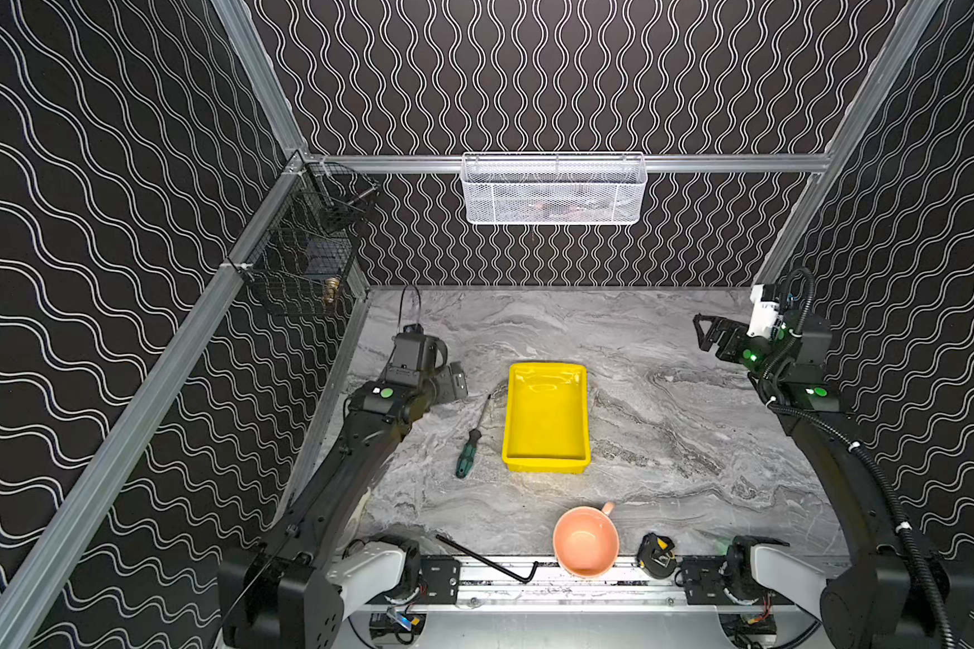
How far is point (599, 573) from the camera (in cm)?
70.8
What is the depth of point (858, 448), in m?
0.494
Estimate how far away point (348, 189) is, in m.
1.020
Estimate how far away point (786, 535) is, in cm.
81.9
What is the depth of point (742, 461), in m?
0.907
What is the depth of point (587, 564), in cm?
77.2
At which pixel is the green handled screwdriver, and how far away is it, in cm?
(467, 457), 88.4 cm
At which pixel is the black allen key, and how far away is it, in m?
(525, 580), 0.763 m
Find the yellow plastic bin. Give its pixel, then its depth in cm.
(547, 406), 98.4 cm
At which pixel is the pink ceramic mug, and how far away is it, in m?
(586, 538), 0.800 m
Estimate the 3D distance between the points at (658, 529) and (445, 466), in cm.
45.6
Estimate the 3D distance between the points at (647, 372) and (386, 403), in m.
0.690
